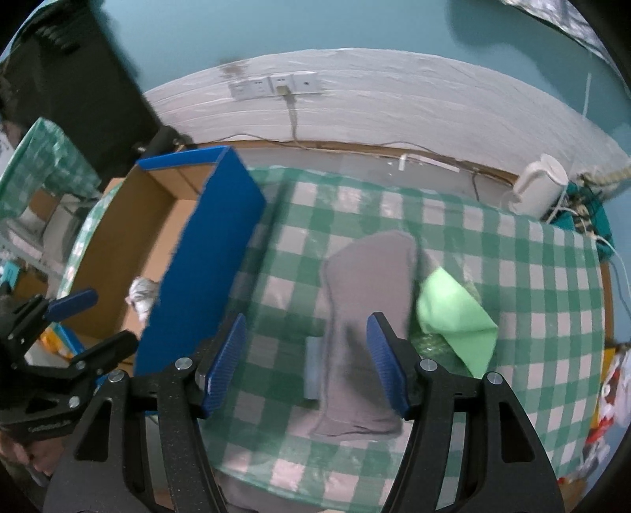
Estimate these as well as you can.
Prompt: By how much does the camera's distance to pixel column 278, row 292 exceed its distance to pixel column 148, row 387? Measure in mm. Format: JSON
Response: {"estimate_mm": 220}

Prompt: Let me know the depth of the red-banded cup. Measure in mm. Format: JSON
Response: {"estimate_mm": null}

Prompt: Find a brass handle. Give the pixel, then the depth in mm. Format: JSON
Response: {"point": null, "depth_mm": null}

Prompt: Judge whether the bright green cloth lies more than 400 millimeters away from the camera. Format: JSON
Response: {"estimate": false}

